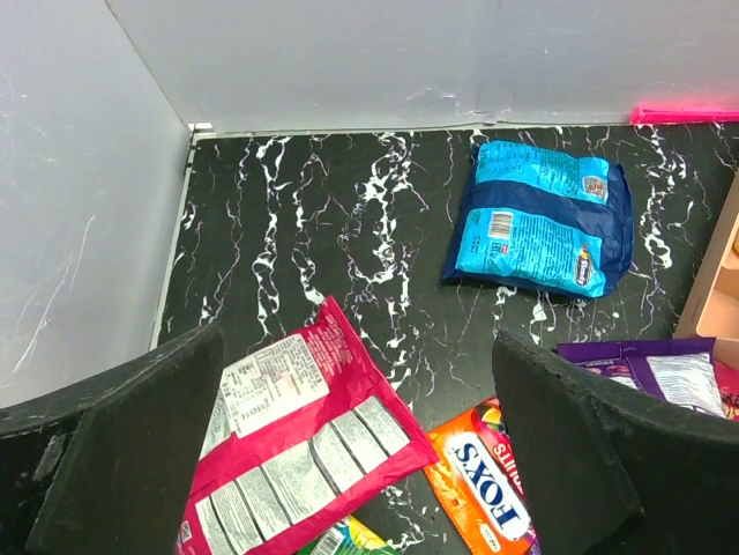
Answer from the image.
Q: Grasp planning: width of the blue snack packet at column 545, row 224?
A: Approximately 19.0 cm.
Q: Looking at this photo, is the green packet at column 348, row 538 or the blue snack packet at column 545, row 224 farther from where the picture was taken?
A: The blue snack packet.
